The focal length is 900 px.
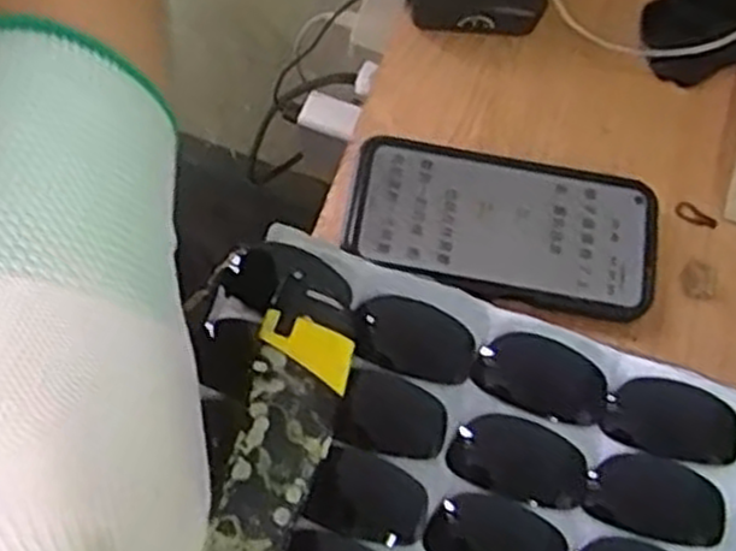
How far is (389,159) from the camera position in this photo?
0.50 metres

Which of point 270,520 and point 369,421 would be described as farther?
point 369,421

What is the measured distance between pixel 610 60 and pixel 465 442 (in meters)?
0.26

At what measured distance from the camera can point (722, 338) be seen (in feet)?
1.66

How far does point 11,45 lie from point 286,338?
19.3 cm

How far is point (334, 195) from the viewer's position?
0.50 meters

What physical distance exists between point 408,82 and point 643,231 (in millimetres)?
157

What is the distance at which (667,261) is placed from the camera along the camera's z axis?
517 millimetres

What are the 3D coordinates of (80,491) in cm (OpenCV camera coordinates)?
(-4.7, 3.5, 14.4)

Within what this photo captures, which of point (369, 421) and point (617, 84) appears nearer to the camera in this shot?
point (369, 421)

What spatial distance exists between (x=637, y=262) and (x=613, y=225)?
2.4 cm

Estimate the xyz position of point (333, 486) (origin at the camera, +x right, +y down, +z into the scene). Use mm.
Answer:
(-15, 89, 378)

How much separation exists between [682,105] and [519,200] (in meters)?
0.13

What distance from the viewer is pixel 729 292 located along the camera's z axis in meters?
0.51

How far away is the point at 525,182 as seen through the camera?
0.50 metres

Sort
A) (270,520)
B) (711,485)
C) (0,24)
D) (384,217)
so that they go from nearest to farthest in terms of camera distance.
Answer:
1. (0,24)
2. (270,520)
3. (711,485)
4. (384,217)

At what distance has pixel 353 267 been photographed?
15.47 inches

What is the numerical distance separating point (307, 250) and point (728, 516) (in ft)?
0.67

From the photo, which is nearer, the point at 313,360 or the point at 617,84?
the point at 313,360

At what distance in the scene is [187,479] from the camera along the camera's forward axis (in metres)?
0.17

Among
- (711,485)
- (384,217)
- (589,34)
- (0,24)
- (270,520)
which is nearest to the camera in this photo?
(0,24)

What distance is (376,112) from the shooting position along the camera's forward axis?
0.52m

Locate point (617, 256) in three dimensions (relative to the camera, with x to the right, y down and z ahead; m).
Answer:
(0.132, -0.010, 0.495)
